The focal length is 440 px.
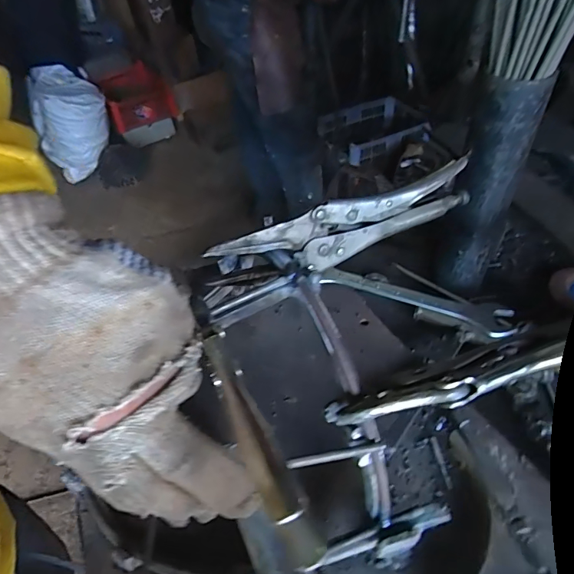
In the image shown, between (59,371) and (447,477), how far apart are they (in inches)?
10.27

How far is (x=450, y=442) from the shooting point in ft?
1.044

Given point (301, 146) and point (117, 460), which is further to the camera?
point (301, 146)

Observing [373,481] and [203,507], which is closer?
[203,507]

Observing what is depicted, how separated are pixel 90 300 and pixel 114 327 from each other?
1.4 cm

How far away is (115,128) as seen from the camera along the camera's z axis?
7.586ft

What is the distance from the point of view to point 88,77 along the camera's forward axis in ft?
7.519

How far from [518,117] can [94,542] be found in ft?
1.364

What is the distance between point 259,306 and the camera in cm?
27.3

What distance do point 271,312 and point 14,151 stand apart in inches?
10.63

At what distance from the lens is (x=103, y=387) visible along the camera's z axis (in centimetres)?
17.6

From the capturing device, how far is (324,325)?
9.95 inches

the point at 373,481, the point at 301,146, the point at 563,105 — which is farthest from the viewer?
the point at 563,105

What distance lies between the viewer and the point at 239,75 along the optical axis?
131.6 cm

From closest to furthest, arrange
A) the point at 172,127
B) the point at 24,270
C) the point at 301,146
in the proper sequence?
1. the point at 24,270
2. the point at 301,146
3. the point at 172,127

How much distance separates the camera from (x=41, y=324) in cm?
17.0

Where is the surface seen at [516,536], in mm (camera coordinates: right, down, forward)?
(144, 157, 274)

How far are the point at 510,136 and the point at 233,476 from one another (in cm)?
30.5

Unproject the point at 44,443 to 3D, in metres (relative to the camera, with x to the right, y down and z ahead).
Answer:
(-0.098, 0.063, 0.177)

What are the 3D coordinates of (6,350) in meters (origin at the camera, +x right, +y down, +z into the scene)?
(-0.108, 0.024, 0.168)

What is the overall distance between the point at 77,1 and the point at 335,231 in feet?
8.775

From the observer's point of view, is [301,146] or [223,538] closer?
[223,538]

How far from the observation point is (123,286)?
0.612 ft
